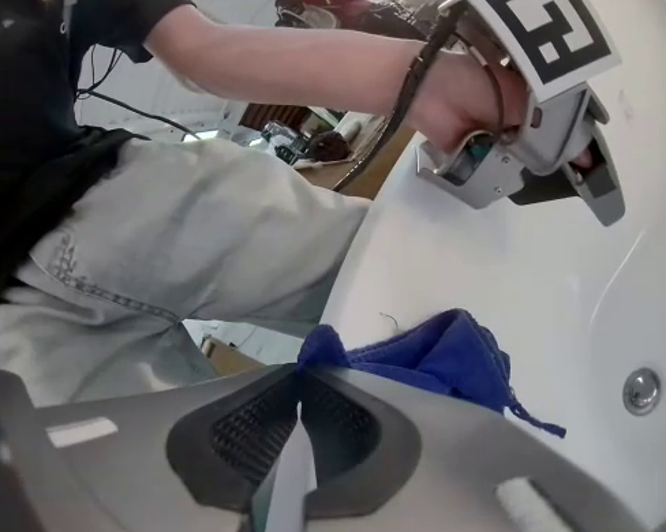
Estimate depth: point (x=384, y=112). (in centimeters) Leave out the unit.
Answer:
12.9
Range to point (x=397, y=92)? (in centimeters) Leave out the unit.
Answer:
11.7
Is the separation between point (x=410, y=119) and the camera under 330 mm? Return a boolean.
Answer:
true
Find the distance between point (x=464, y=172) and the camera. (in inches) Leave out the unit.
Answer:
5.6
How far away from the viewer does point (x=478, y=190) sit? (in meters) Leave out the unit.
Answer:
0.143
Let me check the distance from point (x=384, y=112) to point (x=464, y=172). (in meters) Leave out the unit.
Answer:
0.075
